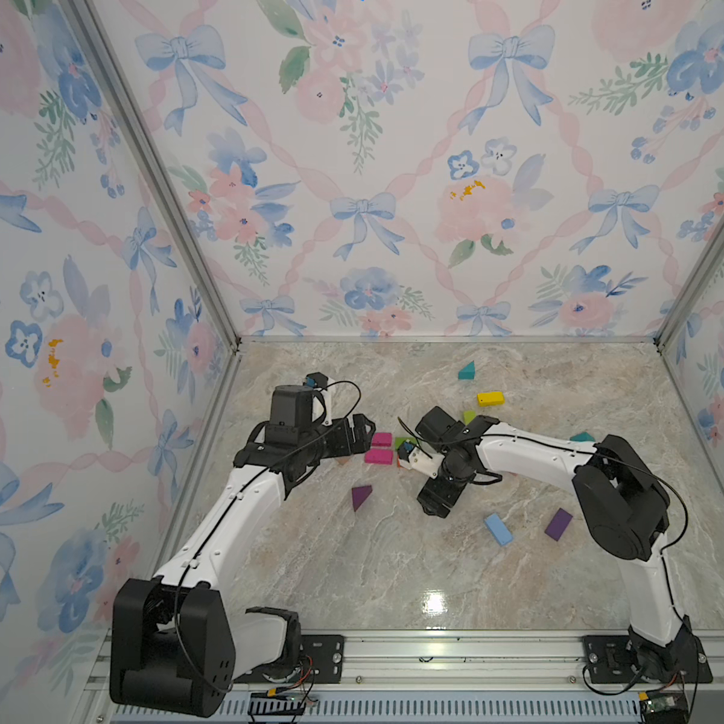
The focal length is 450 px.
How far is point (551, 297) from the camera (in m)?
1.170
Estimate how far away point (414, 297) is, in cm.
116.5
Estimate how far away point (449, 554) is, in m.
0.871
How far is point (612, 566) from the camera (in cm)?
86.1
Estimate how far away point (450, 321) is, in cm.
123.4
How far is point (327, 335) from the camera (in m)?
1.265
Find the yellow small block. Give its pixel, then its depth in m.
(485, 400), 1.098 m
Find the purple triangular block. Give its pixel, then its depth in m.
(359, 493), 0.942 m
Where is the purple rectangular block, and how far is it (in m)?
(557, 526), 0.904 m
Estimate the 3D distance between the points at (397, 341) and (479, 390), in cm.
27.1
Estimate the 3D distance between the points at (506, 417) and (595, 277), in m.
0.418
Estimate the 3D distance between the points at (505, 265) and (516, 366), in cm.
26.0
